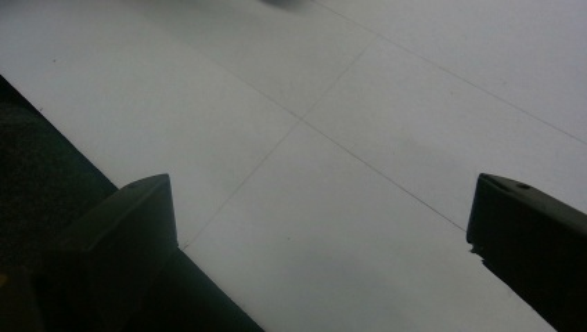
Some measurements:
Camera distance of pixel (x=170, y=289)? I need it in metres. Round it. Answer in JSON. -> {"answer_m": 0.16}
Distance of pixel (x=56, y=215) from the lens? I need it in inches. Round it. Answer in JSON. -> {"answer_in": 7}
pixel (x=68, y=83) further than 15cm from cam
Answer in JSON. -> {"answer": true}
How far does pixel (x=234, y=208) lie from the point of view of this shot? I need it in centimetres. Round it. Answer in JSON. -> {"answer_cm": 18}
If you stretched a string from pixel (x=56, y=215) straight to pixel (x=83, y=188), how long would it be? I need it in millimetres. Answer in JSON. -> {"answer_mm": 21}
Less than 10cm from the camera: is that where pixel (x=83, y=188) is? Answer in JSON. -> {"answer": false}
